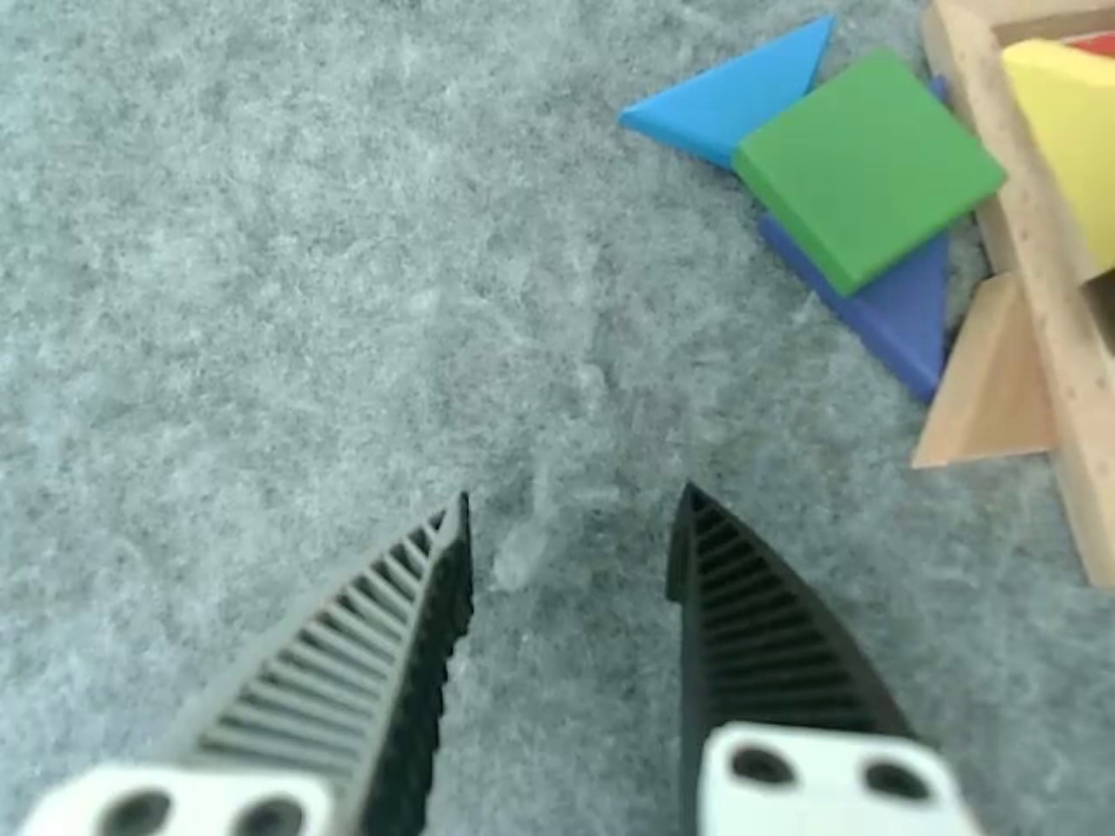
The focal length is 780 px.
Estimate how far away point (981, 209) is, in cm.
15.5
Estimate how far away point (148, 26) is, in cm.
17.5
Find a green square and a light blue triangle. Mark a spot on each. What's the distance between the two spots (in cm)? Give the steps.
Green square: at (864, 169), depth ≈ 14.4 cm
Light blue triangle: at (702, 117), depth ≈ 15.4 cm
Difference across the image ≈ 3.1 cm
Depth difference = 15.4 − 14.4 = 1.0 cm
Distance = √(difference across the image² + depth difference²) = √(3.1² + 1.0²) = 3.3 cm
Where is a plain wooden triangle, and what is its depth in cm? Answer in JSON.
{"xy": [988, 413], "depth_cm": 13.7}
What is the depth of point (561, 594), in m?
0.14
